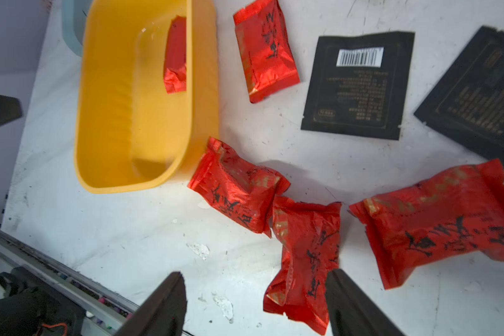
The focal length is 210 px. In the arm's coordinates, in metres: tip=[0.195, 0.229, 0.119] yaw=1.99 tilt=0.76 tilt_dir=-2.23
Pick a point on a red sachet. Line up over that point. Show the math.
Red sachet: at (267, 58)
Spot straight below the gripper: (291, 253)
Error right in the image ≈ -0.025 m
Error up in the image ≈ 0.167 m
Image right, in the arm's axes = (cos(yaw), sin(yaw)) = (cos(1.99), sin(1.99)) = (-0.407, 0.913)
Image up, in the arm's axes = (-sin(yaw), cos(yaw)) = (-0.913, -0.407)
Move = error right × image right + error up × image up = -0.025 × (-0.407, 0.913) + 0.167 × (-0.913, -0.407) = (-0.142, -0.091) m
Goal = tip + move = (0.195, 0.229) + (-0.142, -0.091) = (0.053, 0.138) m
Distance to move = √((-0.142)² + (-0.091)²) = 0.169 m
Lined up before the move (within 0.02 m)? 0.169 ≥ 0.02, so no
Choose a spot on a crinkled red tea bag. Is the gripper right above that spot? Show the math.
Crinkled red tea bag: at (305, 223)
Spot straight below the gripper: (291, 253)
Error right in the image ≈ 0.008 m
Error up in the image ≈ 0.018 m
Image right, in the arm's axes = (cos(yaw), sin(yaw)) = (cos(1.99), sin(1.99)) = (-0.407, 0.913)
Image up, in the arm's axes = (-sin(yaw), cos(yaw)) = (-0.913, -0.407)
Move = error right × image right + error up × image up = 0.008 × (-0.407, 0.913) + 0.018 × (-0.913, -0.407) = (-0.020, 0.000) m
Goal = tip + move = (0.195, 0.229) + (-0.020, 0.000) = (0.175, 0.229) m
Distance to move = √((-0.020)² + 0.000²) = 0.02000 m
Lined up (within 0.02 m)? 0.02000 ≥ 0.02, so no
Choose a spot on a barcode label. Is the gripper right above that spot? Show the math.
Barcode label: at (368, 57)
Spot straight below the gripper: (291, 253)
Error right in the image ≈ 0.064 m
Error up in the image ≈ 0.150 m
Image right, in the arm's axes = (cos(yaw), sin(yaw)) = (cos(1.99), sin(1.99)) = (-0.407, 0.913)
Image up, in the arm's axes = (-sin(yaw), cos(yaw)) = (-0.913, -0.407)
Move = error right × image right + error up × image up = 0.064 × (-0.407, 0.913) + 0.150 × (-0.913, -0.407) = (-0.163, -0.003) m
Goal = tip + move = (0.195, 0.229) + (-0.163, -0.003) = (0.032, 0.226) m
Distance to move = √((-0.163)² + (-0.003)²) = 0.163 m
Lined up (within 0.02 m)? 0.163 ≥ 0.02, so no
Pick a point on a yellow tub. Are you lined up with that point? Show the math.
Yellow tub: at (143, 130)
Spot straight below the gripper: (291, 253)
Error right in the image ≈ -0.208 m
Error up in the image ≈ 0.123 m
Image right, in the arm's axes = (cos(yaw), sin(yaw)) = (cos(1.99), sin(1.99)) = (-0.407, 0.913)
Image up, in the arm's axes = (-sin(yaw), cos(yaw)) = (-0.913, -0.407)
Move = error right × image right + error up × image up = -0.208 × (-0.407, 0.913) + 0.123 × (-0.913, -0.407) = (-0.028, -0.240) m
Goal = tip + move = (0.195, 0.229) + (-0.028, -0.240) = (0.167, -0.011) m
Distance to move = √((-0.028)² + (-0.240)²) = 0.242 m
Lined up (within 0.02 m)? 0.242 ≥ 0.02, so no
